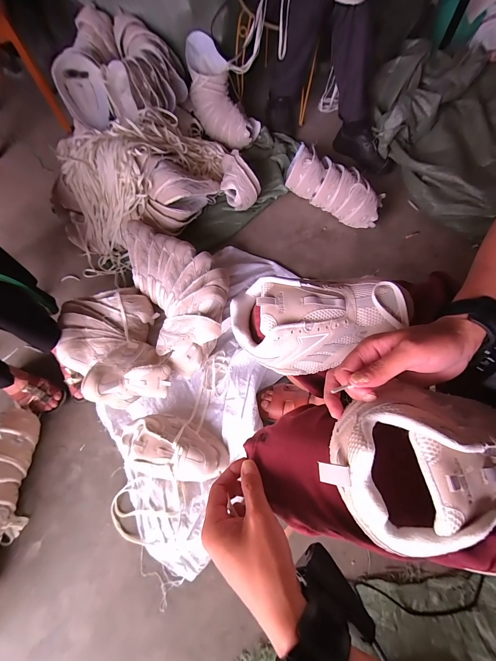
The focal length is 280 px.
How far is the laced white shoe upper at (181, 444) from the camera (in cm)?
70.5
